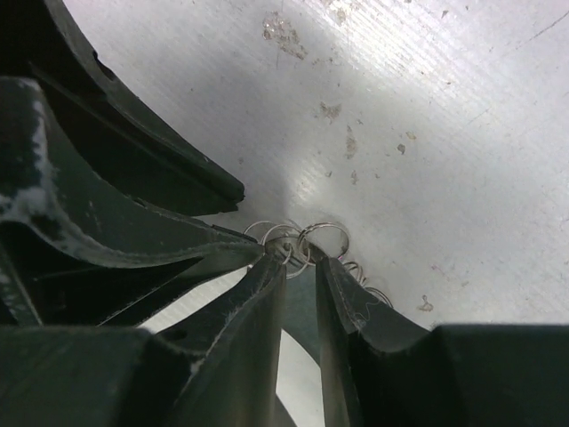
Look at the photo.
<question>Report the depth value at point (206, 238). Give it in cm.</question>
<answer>Approx. 12.1 centimeters</answer>
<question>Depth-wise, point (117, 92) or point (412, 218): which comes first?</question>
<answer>Point (117, 92)</answer>
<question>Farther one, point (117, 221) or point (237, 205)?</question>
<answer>Point (237, 205)</answer>
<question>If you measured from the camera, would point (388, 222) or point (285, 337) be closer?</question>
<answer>Point (388, 222)</answer>
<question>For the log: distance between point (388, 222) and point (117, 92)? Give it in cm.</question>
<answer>Approx. 11.3 centimeters</answer>
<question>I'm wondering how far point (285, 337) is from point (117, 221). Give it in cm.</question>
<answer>Approx. 13.3 centimeters</answer>
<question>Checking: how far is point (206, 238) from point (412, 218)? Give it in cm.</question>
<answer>Approx. 8.8 centimeters</answer>
